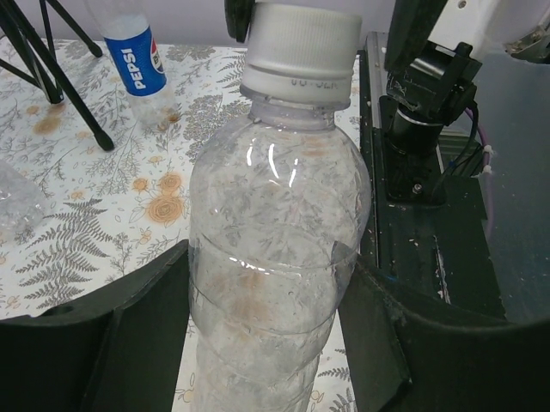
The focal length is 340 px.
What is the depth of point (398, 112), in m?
0.412
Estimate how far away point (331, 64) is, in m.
0.084
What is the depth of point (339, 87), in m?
0.089
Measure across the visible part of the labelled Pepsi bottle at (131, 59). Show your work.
Actual span: about 5.2 cm
Edges: (117, 66), (156, 49)
Span in pixels = sqrt((156 - 117)^2 + (66 - 49)^2) = 43 px
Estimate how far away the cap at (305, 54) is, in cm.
8.9
